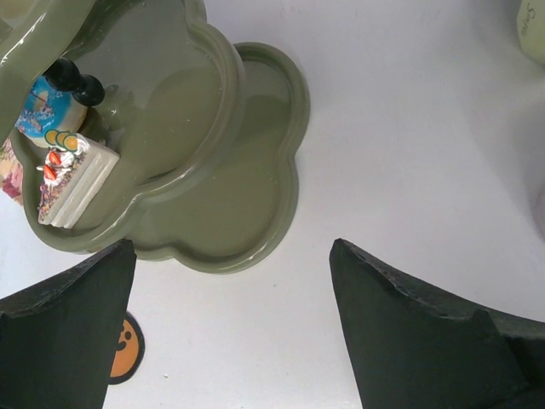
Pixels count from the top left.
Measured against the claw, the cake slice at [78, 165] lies left.
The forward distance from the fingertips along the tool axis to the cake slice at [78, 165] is 10.7 cm.
